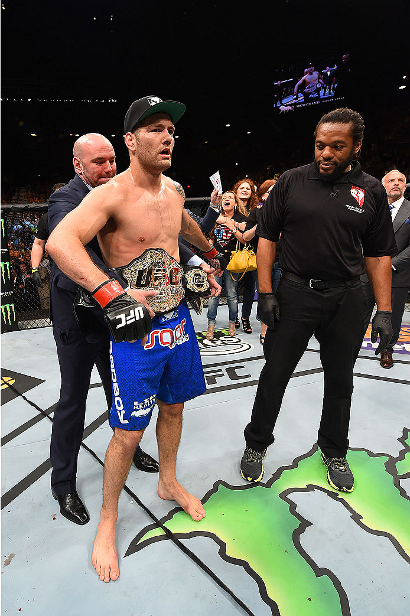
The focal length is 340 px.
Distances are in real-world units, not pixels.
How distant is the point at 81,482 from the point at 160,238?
1.37 m

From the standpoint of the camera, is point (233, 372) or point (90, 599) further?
point (233, 372)

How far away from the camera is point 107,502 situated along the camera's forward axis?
1.39 m

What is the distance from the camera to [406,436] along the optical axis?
2.14 m

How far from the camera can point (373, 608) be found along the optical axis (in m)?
1.20

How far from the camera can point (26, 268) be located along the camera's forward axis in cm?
516

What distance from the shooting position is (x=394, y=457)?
6.42 ft

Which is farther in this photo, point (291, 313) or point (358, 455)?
point (358, 455)

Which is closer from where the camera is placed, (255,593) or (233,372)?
(255,593)

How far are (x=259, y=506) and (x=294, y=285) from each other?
107cm

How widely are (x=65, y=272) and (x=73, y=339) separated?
21.3 inches

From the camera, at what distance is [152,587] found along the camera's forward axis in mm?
1257

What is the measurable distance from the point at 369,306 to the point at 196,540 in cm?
271

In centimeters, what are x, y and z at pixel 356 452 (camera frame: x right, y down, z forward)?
(89, 85, 202)

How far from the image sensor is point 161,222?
51.3 inches

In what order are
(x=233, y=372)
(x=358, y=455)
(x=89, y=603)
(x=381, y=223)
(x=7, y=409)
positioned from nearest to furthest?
1. (x=89, y=603)
2. (x=381, y=223)
3. (x=358, y=455)
4. (x=7, y=409)
5. (x=233, y=372)

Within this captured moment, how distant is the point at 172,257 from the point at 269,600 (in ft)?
4.23

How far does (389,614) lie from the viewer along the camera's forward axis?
1.18 meters

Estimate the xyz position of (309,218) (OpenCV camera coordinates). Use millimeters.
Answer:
(473, -408, 1564)

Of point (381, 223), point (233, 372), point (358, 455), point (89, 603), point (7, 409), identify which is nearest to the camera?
point (89, 603)

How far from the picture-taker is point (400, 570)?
52.0 inches

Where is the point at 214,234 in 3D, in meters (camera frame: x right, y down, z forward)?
(0.11, -0.82, 3.87)

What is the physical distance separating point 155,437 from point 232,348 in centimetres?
166
